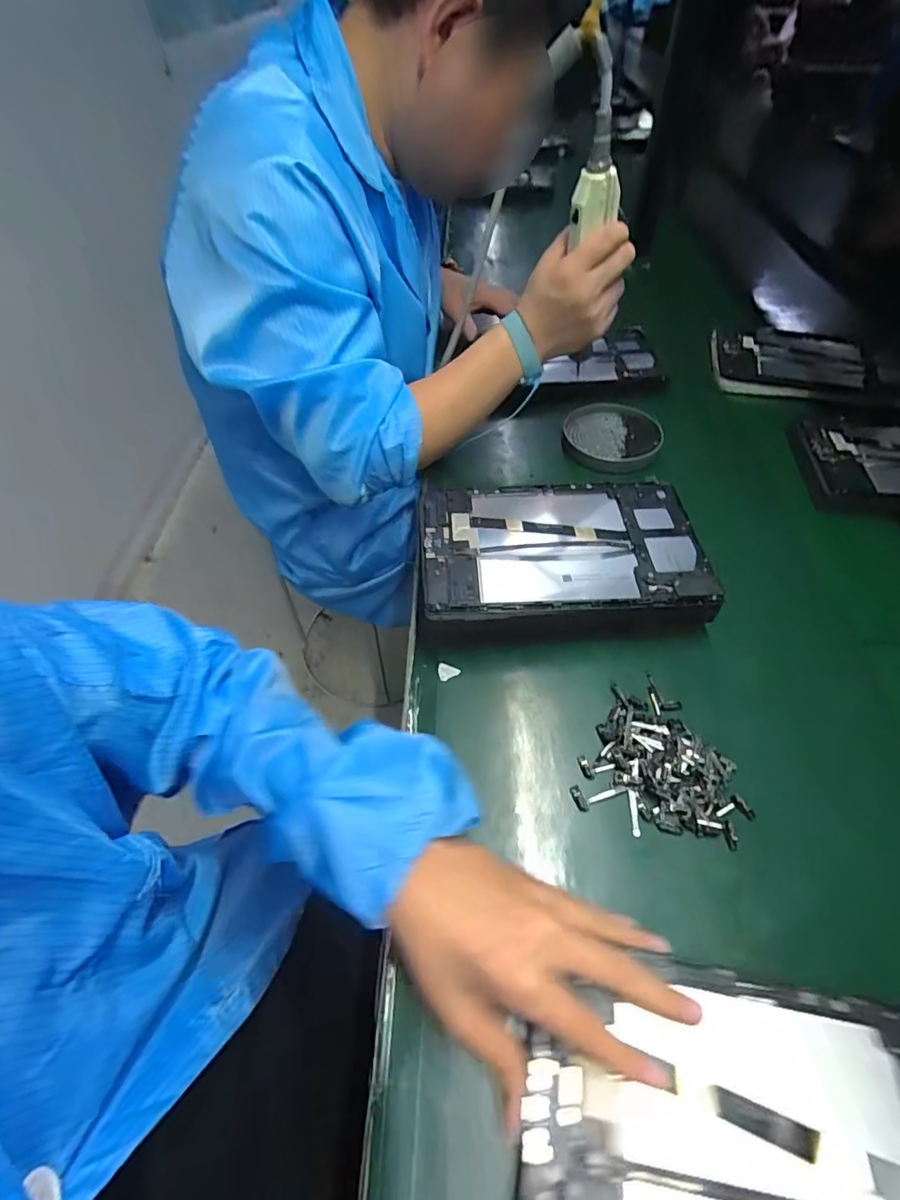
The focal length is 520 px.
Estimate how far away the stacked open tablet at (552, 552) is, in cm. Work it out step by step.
Opposite edges: (418, 573), (715, 573)
Actual size ≈ 27.1 cm
Apparent size = 715 − 418 = 297 px
Depth = focal length × actual size / apparent size = 520 × 27.1 / 297 = 47.4 cm
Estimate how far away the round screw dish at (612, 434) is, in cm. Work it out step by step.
Opposite edges: (561, 438), (663, 438)
Actual size ≈ 12.4 cm
Apparent size = 663 − 561 = 102 px
Depth = focal length × actual size / apparent size = 520 × 12.4 / 102 = 63.2 cm
